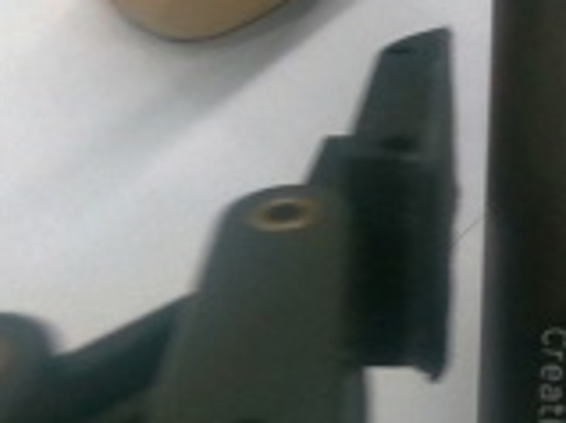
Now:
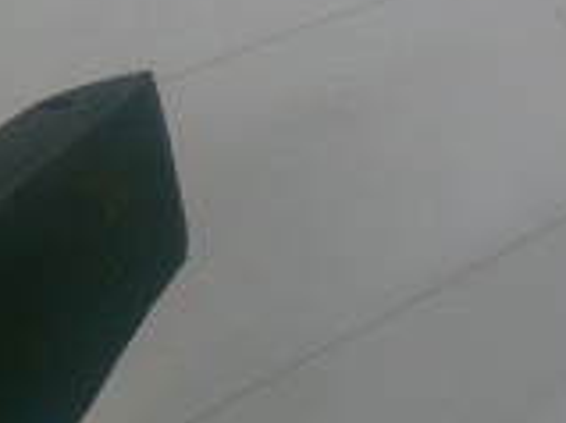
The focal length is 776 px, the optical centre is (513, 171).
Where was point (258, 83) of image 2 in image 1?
out of view
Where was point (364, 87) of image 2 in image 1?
out of view
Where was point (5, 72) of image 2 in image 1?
out of view
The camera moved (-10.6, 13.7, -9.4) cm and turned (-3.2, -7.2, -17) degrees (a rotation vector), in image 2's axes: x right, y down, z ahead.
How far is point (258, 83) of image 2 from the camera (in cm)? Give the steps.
Same point in image 1: out of view, so can't triangulate
Depth ~ 22.2 cm
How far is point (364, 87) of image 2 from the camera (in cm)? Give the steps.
Same point in image 1: out of view, so can't triangulate
Depth ~ 22.6 cm
